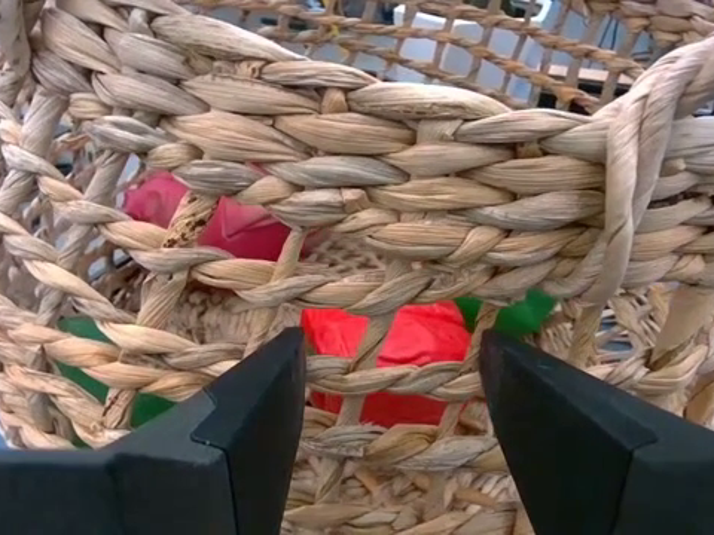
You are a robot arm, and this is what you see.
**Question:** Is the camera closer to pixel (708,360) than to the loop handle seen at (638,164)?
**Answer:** nope

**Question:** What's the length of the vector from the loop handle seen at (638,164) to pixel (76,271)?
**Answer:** 13.4 cm

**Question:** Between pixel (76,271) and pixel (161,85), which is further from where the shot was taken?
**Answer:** pixel (76,271)

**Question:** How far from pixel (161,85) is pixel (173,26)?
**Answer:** 1.2 cm

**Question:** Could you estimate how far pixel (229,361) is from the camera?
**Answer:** 12.0 cm

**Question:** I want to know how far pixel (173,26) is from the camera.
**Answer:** 10.0 cm

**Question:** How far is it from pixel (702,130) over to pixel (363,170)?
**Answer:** 6.7 cm

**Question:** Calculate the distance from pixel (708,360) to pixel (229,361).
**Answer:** 12.1 cm

